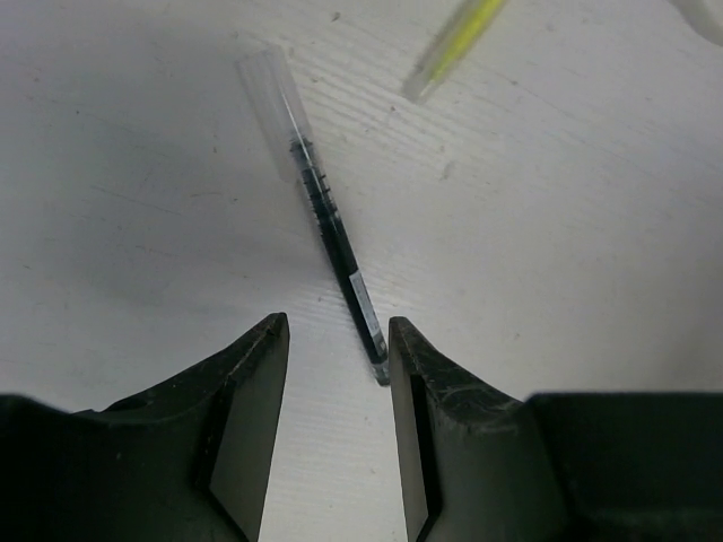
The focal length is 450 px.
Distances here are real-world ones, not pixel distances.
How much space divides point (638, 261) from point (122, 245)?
0.23 metres

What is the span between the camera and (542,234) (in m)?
0.20

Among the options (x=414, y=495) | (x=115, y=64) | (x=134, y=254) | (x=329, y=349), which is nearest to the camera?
(x=414, y=495)

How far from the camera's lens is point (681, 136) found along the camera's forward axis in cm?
19.2

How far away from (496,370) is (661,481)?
196 mm

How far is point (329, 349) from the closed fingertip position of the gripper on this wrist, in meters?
0.05

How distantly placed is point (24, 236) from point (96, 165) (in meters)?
0.04

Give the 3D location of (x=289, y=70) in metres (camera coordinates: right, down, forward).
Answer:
(-0.021, -0.070, 0.150)

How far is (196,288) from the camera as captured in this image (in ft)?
0.56

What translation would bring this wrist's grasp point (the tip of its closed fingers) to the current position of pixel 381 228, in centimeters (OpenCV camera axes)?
(1.7, -3.5, 2.8)

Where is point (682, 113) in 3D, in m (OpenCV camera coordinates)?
(0.141, -0.069, 0.188)

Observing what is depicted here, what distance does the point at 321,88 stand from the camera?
154 millimetres

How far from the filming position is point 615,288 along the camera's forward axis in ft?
0.70

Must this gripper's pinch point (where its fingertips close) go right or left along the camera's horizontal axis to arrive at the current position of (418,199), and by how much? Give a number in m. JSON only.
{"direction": "right", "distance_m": 0.031}

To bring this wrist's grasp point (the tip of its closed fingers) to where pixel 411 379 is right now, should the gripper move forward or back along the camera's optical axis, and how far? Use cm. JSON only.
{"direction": "back", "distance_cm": 6.0}

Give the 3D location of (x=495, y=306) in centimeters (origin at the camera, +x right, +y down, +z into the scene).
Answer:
(6.5, 1.4, 20.3)

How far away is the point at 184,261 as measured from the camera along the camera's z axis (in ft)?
0.54

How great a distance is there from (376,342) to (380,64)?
4.35 inches

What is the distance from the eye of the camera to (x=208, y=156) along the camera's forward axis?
0.507ft

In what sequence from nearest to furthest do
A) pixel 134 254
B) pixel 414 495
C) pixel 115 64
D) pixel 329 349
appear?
pixel 414 495
pixel 115 64
pixel 134 254
pixel 329 349

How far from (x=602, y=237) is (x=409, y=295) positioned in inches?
3.72

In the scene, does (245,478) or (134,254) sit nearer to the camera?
(245,478)

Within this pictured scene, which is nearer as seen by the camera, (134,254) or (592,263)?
(134,254)

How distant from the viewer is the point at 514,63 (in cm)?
16.5

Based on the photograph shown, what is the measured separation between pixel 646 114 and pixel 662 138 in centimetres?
1.5

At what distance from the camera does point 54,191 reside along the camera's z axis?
148 mm

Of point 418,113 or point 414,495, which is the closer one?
point 414,495
